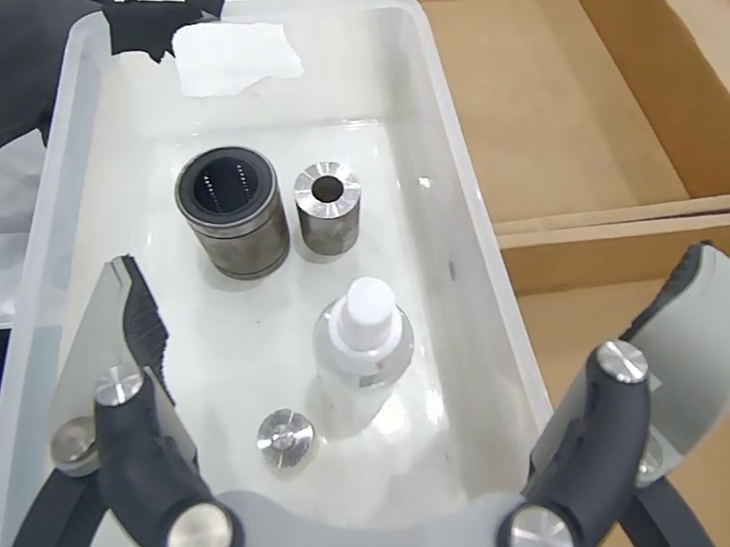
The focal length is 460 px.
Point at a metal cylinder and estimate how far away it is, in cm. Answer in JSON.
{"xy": [227, 192], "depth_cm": 26.5}
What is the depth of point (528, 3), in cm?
42.9
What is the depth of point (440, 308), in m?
0.27
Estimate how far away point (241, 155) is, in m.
0.24
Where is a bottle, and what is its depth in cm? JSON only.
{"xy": [362, 334], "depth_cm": 14.7}
